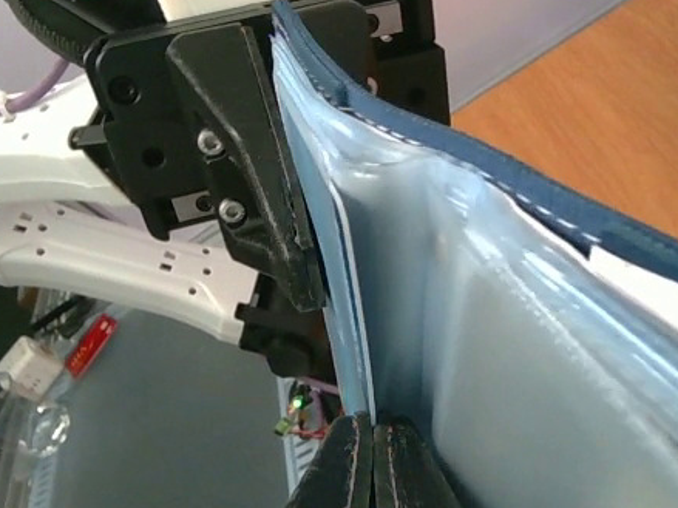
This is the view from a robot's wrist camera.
(1) Please verify whether the lens is less than 100 centimeters from the point at (173, 280).
Solution: yes
(2) Has the point at (629, 164) got more than 100 centimeters of space between it and the camera?
Solution: no
(3) The point at (558, 203) — depth?
Solution: 6.1 centimeters
(4) Camera-to-point at (584, 463) range?
Solution: 6.5 centimeters
(5) Check: the point at (440, 357) nearer than 20 centimeters to camera?
Solution: yes
(6) I want to know how far the point at (576, 294) is from the camera.
Solution: 6.0 centimeters
(7) Please report the distance between the lens and the point at (34, 71).
Solution: 64.8 centimeters
